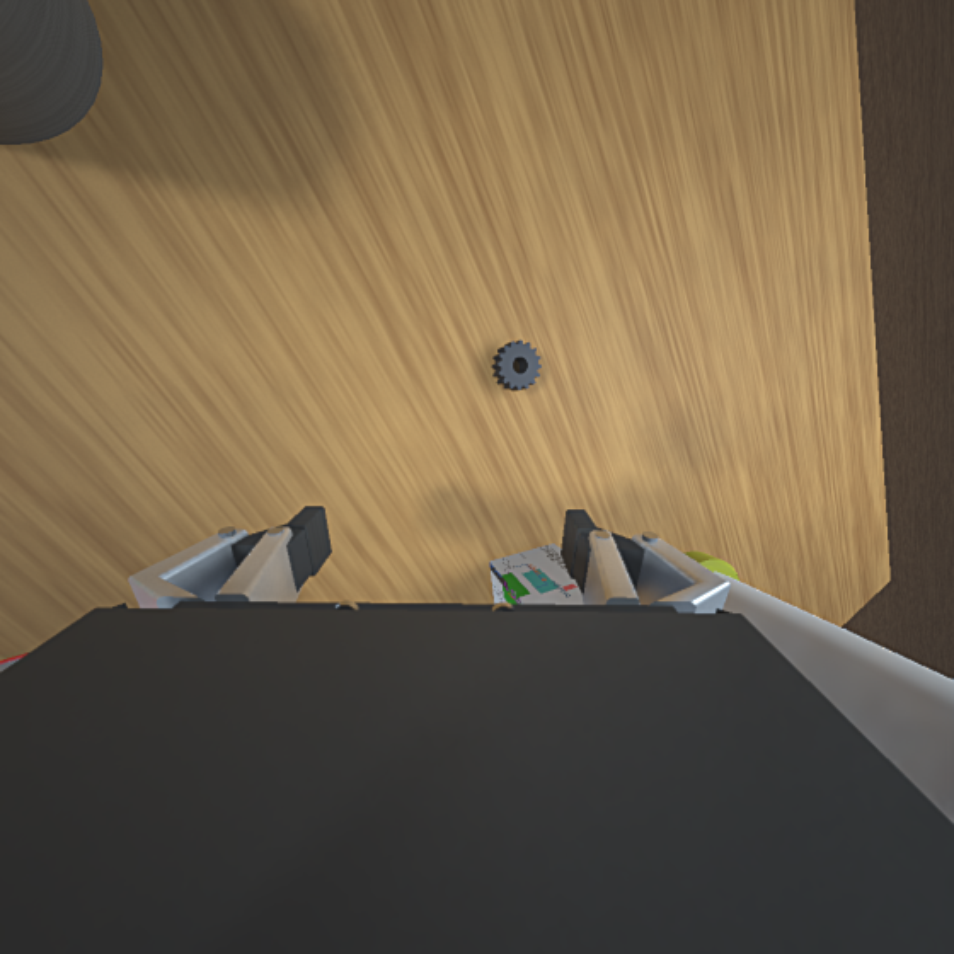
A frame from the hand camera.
From the hand's current position, the gear at <523, 362> is to the right.
The sideways and vertical offset from the gripper's axis to the spot at pixel <55, 389> is 16.5 cm left and 5.0 cm up.
With respect to the fingers, the spot at pixel <7, 113> is located on the left.
The gripper's remaining advance to be level with the spot at pixel <7, 113> is 4.0 cm.
Distance from the claw tips to the spot at pixel <132, 11> is estimated at 23.3 cm.
